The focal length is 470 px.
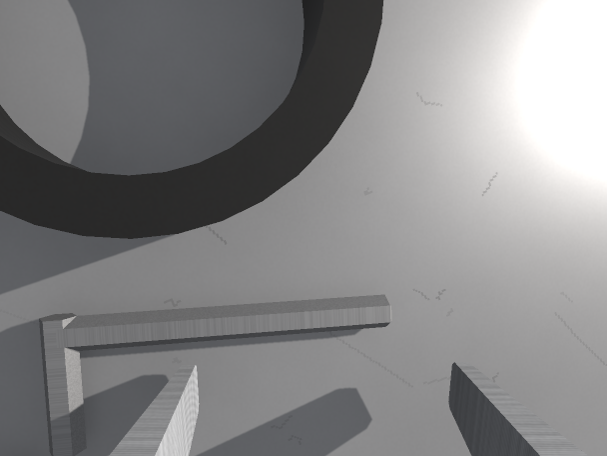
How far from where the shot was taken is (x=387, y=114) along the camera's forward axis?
0.12 meters

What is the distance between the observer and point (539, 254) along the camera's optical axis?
5.06 inches

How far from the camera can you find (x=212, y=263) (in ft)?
0.37

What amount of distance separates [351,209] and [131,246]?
0.180 feet

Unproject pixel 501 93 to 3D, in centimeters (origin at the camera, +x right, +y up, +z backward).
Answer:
(5.1, 3.5, -12.5)

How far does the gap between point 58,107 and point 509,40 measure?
4.44 inches

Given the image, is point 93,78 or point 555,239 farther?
point 555,239

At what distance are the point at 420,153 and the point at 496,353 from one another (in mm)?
57

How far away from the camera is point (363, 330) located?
0.12m

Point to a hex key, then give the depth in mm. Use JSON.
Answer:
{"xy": [174, 330], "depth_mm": 106}

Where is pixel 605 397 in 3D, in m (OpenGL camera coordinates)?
(0.085, -0.048, -0.134)

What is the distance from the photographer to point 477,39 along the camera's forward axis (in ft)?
0.40

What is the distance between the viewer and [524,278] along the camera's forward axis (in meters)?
0.13

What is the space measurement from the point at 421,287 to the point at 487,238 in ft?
0.07

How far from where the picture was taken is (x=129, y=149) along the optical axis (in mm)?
109

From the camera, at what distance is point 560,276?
130 mm
